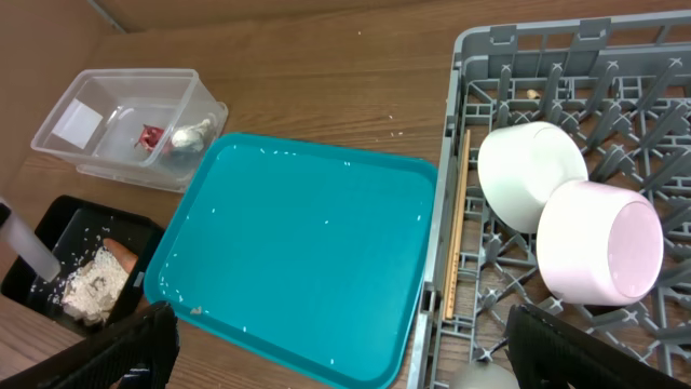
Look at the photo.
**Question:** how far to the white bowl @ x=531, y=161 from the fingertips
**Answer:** 296 mm.

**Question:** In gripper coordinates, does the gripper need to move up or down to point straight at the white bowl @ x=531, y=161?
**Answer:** Down.

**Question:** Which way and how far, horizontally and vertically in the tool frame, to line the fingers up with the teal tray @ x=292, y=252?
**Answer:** Left: 74 mm, down: 211 mm.

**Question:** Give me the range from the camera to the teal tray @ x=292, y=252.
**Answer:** 495 mm.

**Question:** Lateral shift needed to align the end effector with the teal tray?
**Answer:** Left: 74 mm.

